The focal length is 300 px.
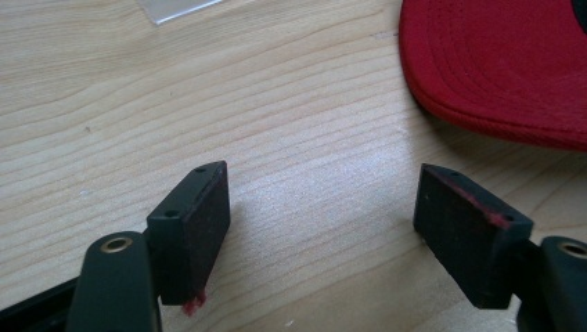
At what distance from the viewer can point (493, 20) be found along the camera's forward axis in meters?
0.15

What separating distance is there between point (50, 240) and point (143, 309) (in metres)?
0.08

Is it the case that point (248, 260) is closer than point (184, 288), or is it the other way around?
point (184, 288)

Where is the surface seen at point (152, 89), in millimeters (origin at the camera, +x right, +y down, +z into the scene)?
(-65, -36, 136)

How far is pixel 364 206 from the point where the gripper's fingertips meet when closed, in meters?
0.02

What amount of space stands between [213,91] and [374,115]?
0.07 m

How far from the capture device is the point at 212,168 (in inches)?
3.31

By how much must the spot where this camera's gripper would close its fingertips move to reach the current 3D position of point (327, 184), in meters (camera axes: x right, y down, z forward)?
(0.003, 0.001, 0.001)

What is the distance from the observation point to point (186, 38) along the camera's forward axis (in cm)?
15.3

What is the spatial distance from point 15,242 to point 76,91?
69 millimetres

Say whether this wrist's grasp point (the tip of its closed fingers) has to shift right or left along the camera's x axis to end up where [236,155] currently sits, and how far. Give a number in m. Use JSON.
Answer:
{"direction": "left", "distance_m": 0.033}

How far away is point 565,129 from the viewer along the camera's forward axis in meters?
0.10

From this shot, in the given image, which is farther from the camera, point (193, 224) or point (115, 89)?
point (115, 89)

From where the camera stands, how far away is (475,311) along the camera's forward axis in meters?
0.09

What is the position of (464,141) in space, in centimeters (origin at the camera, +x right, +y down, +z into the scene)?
(7.0, -1.1, 12.3)

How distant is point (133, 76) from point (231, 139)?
6.1cm

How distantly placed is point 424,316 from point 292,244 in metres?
0.05

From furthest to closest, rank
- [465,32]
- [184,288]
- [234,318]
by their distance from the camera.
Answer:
[465,32] > [234,318] > [184,288]

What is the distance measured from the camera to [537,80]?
12.4cm

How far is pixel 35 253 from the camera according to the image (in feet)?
0.33

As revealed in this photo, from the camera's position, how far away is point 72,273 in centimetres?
9.7

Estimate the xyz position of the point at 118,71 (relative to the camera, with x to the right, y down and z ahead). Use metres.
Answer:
(-0.084, -0.046, 0.142)

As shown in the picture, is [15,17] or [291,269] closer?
[291,269]

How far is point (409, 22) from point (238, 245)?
0.455 ft

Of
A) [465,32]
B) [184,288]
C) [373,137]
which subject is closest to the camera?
[184,288]

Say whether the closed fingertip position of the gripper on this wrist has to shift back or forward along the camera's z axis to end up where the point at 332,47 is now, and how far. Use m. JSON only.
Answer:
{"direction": "forward", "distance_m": 0.039}

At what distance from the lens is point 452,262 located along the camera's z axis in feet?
0.24
